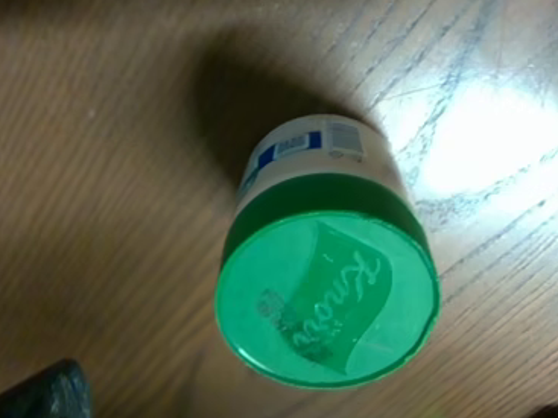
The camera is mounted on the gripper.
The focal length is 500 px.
A curtain is lowered over the photo from its top edge. Which of the barcode seen at (345,136) or the green lid seen at (326,300) gets covered first?
the barcode

Measuring in pixels up from the bottom edge of the photo, is the green lid seen at (326,300) at a greater height than the barcode seen at (345,136)?
no

